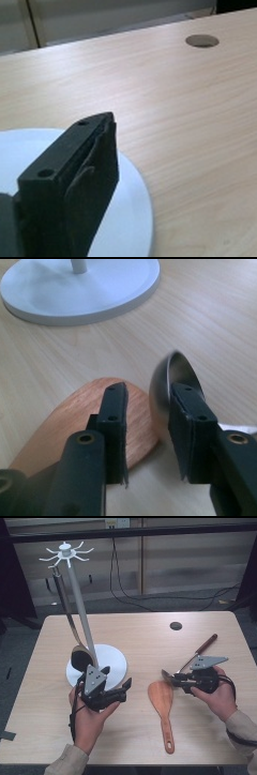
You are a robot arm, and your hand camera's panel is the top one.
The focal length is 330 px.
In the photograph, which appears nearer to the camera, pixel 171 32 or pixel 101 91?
pixel 101 91

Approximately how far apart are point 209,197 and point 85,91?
0.195 m

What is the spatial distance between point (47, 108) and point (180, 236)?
0.662 ft

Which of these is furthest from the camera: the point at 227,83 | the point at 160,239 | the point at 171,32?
the point at 171,32

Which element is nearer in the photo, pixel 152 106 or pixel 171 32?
pixel 152 106

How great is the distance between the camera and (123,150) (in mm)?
293

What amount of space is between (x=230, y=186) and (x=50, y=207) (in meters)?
0.200

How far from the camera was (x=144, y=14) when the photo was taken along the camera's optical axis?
162.4 centimetres

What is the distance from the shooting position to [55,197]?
0.070 metres

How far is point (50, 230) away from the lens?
0.073 meters

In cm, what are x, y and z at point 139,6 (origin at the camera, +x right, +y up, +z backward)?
(5.8, 59.3, -159.2)

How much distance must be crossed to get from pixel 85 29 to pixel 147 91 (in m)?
1.278

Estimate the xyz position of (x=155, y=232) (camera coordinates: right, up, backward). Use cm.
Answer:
(1.9, -6.9, -22.4)

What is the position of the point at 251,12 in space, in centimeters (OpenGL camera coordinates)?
(22.0, 20.9, -55.0)

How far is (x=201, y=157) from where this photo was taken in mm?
274

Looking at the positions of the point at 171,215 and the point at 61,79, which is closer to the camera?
the point at 171,215

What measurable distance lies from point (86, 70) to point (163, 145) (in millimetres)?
171

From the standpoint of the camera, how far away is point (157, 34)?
0.492 m

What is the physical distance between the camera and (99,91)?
1.226ft

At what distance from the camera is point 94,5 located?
4.933ft

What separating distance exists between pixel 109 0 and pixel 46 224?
1.572m

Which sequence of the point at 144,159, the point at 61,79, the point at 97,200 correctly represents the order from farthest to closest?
1. the point at 61,79
2. the point at 144,159
3. the point at 97,200

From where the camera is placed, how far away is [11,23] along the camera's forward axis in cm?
139.6
